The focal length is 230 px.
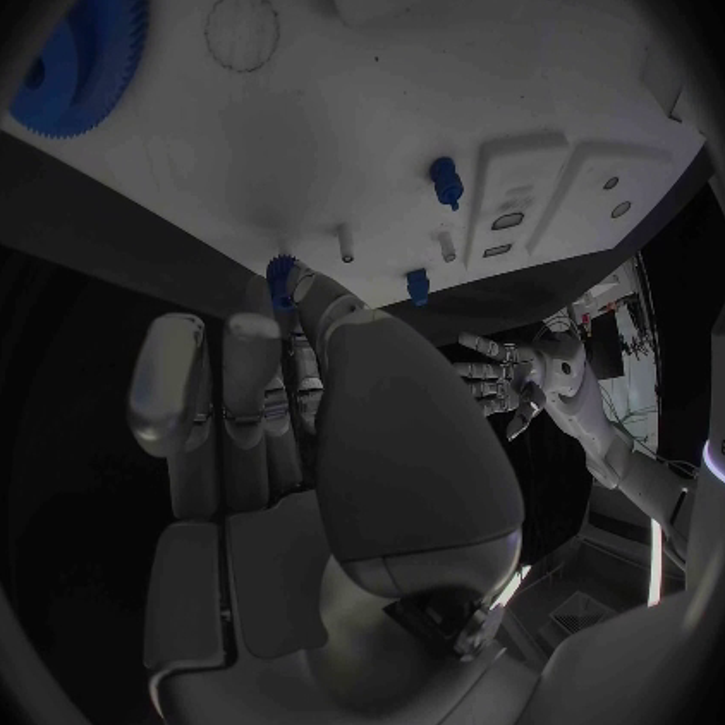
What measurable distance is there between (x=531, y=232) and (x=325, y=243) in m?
0.168

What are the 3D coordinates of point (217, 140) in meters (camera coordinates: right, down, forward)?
(-0.056, -0.070, 0.063)

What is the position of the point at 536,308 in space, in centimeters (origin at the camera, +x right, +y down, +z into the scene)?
(36.9, -8.6, 40.7)

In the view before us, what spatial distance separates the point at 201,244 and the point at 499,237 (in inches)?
8.25

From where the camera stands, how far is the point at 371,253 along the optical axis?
169 mm

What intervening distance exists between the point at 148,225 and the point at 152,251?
26mm

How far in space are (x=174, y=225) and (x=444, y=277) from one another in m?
0.232

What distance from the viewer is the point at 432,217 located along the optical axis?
13.8 cm

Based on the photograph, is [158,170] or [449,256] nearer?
[158,170]

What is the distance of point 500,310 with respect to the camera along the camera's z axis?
1.260 feet

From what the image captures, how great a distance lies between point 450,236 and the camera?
15.9cm

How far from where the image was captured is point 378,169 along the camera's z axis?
0.098 metres

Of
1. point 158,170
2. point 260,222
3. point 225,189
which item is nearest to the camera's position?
point 158,170

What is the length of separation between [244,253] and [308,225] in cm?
4.8

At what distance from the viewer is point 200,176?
74 millimetres

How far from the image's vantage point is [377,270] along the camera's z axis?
0.195 metres

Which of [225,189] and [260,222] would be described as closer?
[225,189]

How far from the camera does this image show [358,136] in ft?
0.263

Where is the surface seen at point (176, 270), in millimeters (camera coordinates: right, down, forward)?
(-137, -54, 130)

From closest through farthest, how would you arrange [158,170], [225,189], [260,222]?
[158,170], [225,189], [260,222]

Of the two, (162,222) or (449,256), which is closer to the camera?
(162,222)

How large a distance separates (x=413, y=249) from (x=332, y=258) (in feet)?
0.209

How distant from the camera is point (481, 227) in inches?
5.44
